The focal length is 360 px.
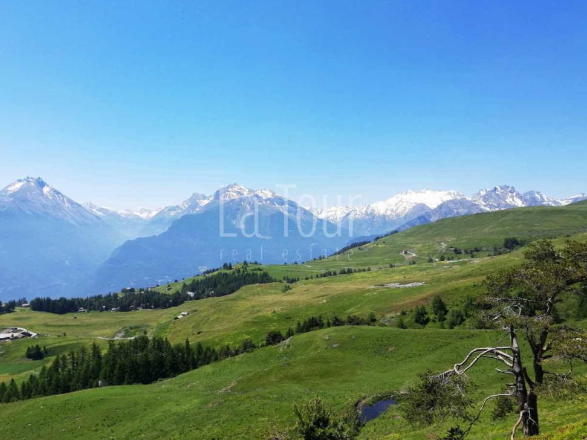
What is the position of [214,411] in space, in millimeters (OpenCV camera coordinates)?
(-11746, 28383, 52954)

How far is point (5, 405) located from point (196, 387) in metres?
42.1

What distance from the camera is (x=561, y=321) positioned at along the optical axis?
30.0m

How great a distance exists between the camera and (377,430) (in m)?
39.2

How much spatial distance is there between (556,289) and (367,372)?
1916 inches

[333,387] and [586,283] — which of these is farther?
[333,387]

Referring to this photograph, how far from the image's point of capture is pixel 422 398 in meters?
20.3

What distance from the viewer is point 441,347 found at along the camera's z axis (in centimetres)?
6592

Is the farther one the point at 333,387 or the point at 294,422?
the point at 333,387

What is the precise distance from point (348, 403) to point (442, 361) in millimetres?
19901

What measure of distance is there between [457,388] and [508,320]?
4.75 meters

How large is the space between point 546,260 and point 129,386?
83.5 meters

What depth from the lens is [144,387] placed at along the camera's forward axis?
7730cm

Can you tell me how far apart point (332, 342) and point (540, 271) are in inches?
2489

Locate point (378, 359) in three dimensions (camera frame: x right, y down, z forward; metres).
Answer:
(16.04, 26.48, 68.12)

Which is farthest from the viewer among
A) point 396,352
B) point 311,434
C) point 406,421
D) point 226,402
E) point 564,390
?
point 396,352

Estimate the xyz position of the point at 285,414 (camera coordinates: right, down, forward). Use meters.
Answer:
(-1.15, 26.31, 48.40)

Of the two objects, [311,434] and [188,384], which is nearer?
[311,434]

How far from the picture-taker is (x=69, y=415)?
61.7m

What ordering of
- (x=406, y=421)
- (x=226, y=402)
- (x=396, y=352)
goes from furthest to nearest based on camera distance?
(x=396, y=352)
(x=226, y=402)
(x=406, y=421)

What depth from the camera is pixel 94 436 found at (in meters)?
52.0

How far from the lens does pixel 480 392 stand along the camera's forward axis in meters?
41.8

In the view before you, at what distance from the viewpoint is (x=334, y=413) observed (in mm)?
24925
